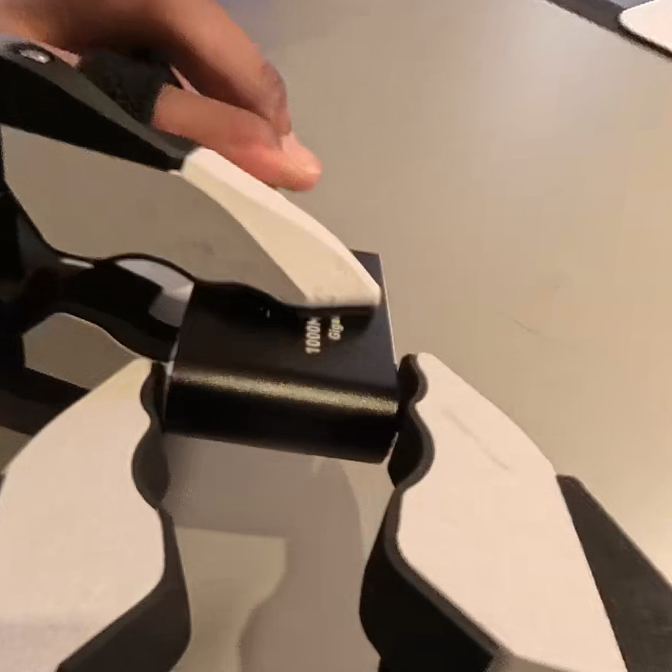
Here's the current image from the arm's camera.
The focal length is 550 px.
The real-world distance between pixel (88,152) and pixel (277,344) is approximately 6cm.
From the lens, pixel (88,152) is about 12cm away.
Between pixel (347,472) and pixel (277,344), the one that comes first in depth is pixel (277,344).
The 3D distance between pixel (347,472) and pixel (237,375) comes to 9cm.
The additional distance from the camera to pixel (251,535), beyond pixel (237,375), is 6cm.
The range from the camera to pixel (174,241) is 13cm.
